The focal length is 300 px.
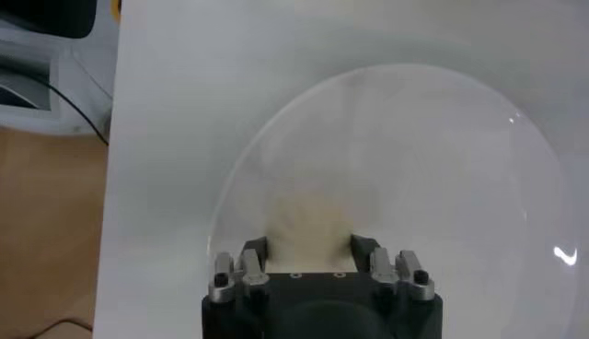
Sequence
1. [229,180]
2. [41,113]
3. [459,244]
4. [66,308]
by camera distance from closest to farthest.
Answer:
[229,180], [459,244], [41,113], [66,308]

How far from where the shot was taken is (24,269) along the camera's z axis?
938 mm

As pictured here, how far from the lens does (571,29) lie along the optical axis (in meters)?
0.279

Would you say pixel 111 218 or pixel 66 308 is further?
pixel 66 308

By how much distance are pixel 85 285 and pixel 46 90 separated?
61.6 cm

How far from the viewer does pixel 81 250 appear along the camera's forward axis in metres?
0.960

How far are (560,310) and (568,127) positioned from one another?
168mm

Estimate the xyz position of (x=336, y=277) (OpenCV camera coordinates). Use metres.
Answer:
(0.021, 0.055, 0.163)

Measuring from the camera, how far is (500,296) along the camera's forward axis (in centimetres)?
27.2

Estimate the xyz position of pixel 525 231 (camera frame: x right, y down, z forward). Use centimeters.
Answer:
(20.4, 5.0, 26.7)

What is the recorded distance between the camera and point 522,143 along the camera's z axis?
0.251 m

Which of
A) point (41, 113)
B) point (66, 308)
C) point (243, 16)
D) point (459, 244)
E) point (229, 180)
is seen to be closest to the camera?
point (229, 180)

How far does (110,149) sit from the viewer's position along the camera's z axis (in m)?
0.231

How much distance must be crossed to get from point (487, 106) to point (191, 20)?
9.64 inches

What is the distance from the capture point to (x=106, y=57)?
71.5 cm

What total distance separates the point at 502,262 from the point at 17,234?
1245mm

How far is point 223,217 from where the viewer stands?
22.3cm

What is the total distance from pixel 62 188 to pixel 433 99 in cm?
110.5

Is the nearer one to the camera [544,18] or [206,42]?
[206,42]

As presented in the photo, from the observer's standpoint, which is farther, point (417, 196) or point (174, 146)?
point (417, 196)

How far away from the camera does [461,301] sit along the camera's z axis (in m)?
0.270

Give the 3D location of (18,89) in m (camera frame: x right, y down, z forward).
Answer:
(-0.628, -0.192, 0.679)

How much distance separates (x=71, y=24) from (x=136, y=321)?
74.4 cm
